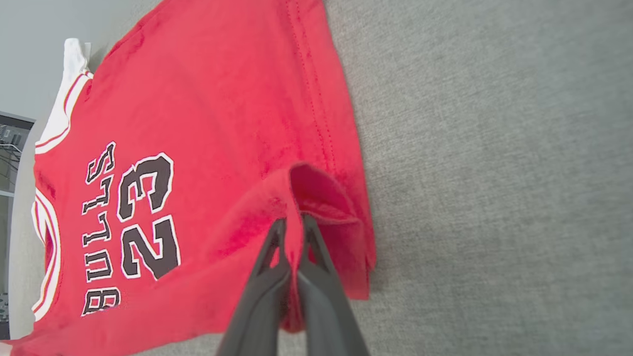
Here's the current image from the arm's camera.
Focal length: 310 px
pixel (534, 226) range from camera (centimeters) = 10
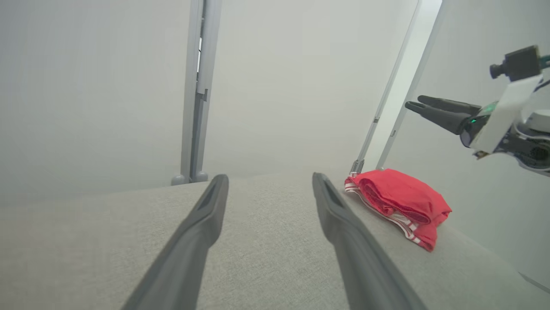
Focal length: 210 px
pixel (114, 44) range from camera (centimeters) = 42
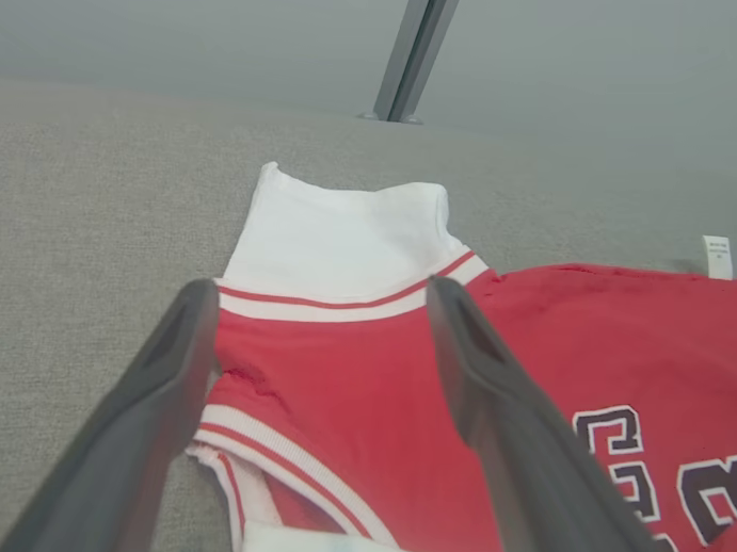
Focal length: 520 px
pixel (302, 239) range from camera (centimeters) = 28
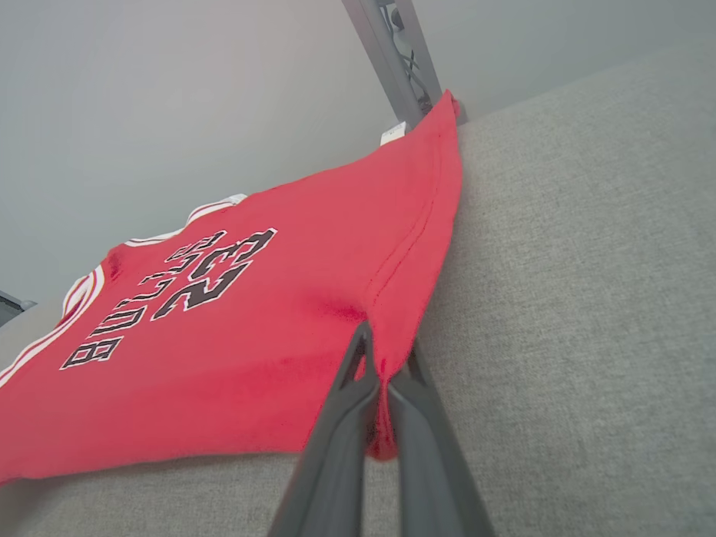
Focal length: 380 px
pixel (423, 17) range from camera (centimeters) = 46
